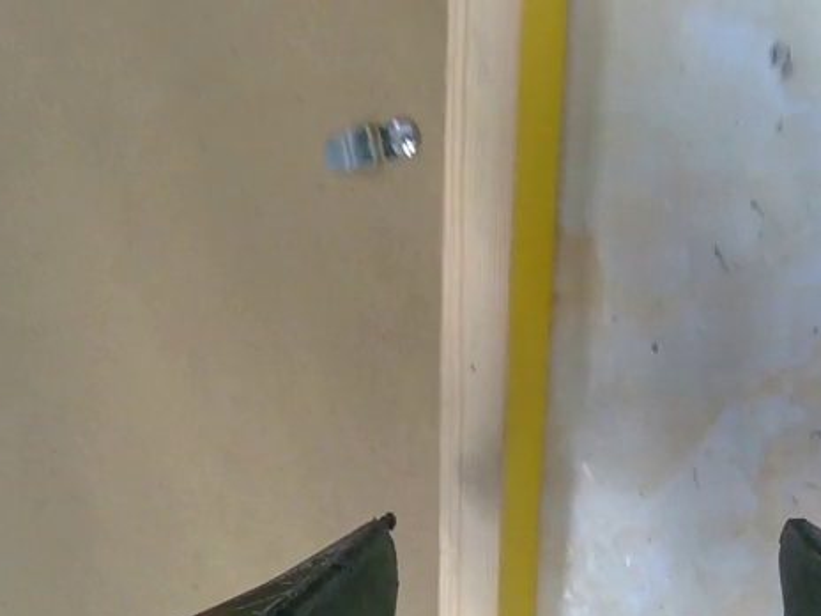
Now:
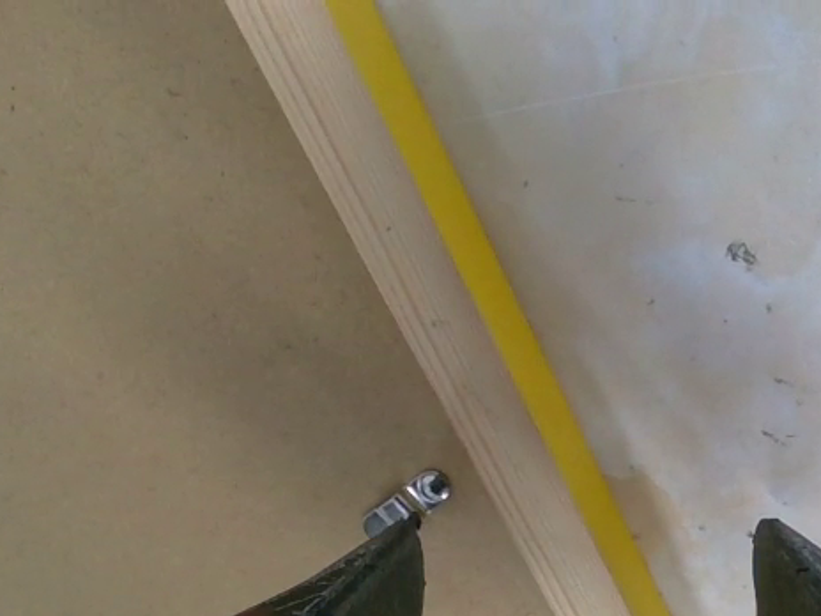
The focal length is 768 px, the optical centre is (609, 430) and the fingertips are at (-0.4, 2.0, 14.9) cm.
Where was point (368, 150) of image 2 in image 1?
out of view
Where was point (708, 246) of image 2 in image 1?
[757, 35]
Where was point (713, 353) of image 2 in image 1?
[710, 148]
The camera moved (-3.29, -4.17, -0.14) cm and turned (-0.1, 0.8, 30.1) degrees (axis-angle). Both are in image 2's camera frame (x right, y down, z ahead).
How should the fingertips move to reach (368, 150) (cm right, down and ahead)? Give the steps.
In image 1: out of view, so can't triangulate
Depth by eye: about 13.4 cm
Right of the camera = (x - centre x) * depth / focal length = (368 - 609) * 13.4 / 768 = -4.2 cm
Down from the camera = (y - centre y) * depth / focal length = (150 - 430) * 13.4 / 768 = -4.9 cm
From the fingertips = (right, down, depth) - fingertips = (-4.2, -4.9, 13.4) - (-0.4, 2.0, 14.9) = (-3.8, -6.9, -1.5) cm
Is that point where the fingertips would close? no
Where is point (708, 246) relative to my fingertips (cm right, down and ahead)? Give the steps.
In image 1: (757, 35)
Lens distortion: small
With the camera's turn undone = (757, 35) rotated by (0.1, -0.8, -30.1) degrees = (528, 15)
Parallax in y = 15 - 246 = -231 px
Pixels from centre = 15 - 430 = -415 px
Depth = (focal length * move down - pixels from centre * move ahead) / parallax = (768 * (-4.17) - (-415) * (-0.14)) / (-231) = (-3202.56 - 58.1) / (-231) = -3260.66 / (-231) = 14.1 cm
Right of the camera = (x - centre x) * depth / focal length = (708 - 609) * 14.1 / 768 = 1.8 cm
Down from the camera = (y - centre y) * depth / focal length = (246 - 430) * 14.1 / 768 = -3.4 cm
From the fingertips = (right, down, depth) - fingertips = (1.8, -3.4, 14.1) - (-0.4, 2.0, 14.9) = (2.2, -5.4, -0.8) cm
Is that point where the fingertips would close? no
